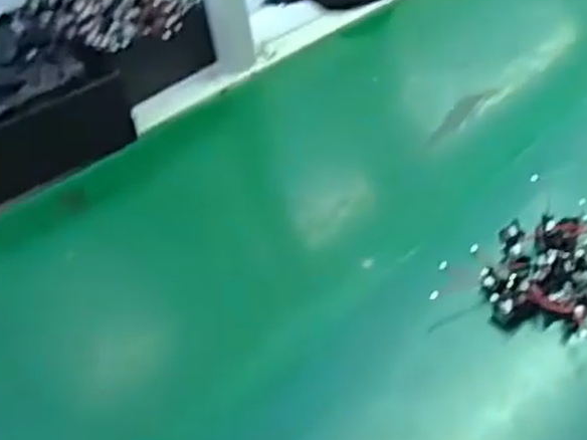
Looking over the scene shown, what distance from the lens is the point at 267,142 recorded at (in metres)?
1.09

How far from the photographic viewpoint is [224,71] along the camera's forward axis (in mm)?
1032

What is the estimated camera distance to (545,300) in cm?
60.8

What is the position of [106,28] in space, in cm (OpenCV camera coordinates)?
(-22.5, -23.8, 95.8)

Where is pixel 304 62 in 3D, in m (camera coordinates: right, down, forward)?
(0.017, -0.238, 1.126)

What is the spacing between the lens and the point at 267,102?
1.08 meters

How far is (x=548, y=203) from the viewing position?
694 mm

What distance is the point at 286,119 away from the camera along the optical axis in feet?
3.67

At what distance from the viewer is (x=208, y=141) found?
0.98 m

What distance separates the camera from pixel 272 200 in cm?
111.7

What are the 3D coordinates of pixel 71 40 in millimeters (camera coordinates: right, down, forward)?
(-258, -218, 941)

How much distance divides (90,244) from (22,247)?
0.210 feet

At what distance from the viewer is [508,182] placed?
2.436 feet
